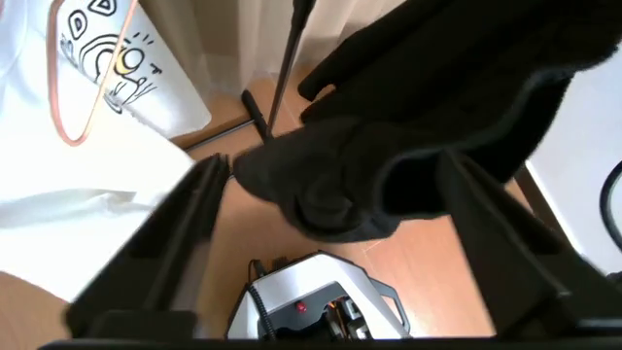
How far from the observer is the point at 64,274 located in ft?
0.972

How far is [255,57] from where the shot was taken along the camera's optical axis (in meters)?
1.171

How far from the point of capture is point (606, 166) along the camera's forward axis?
115.1cm

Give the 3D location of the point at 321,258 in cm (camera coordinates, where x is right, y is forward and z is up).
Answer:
(3.5, 98.0, -25.7)

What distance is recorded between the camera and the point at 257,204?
1.223 metres

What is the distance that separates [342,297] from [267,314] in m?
0.237

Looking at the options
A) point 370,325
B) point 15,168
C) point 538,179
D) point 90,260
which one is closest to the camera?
point 15,168

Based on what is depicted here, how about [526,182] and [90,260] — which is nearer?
[90,260]

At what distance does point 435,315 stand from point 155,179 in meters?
1.216

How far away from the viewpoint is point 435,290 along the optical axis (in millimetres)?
1306

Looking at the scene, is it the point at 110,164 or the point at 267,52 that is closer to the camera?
the point at 110,164

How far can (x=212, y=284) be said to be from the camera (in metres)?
1.138

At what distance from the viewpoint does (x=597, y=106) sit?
1080mm

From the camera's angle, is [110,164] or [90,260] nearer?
[90,260]

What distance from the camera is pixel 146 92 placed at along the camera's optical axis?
23.30 inches

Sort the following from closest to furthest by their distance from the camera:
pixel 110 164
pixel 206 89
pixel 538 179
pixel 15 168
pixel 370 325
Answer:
pixel 15 168, pixel 110 164, pixel 370 325, pixel 206 89, pixel 538 179

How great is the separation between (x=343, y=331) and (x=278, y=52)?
0.976 meters

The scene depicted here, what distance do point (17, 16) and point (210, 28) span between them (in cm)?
68.0

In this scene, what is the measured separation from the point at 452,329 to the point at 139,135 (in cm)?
136.0

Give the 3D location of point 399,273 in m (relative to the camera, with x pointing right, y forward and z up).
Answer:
(0.365, 1.290, -0.403)

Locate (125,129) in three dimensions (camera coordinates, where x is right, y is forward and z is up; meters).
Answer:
(-0.235, 0.403, 0.057)

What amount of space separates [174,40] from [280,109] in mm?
617

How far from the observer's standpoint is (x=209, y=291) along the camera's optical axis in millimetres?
1131
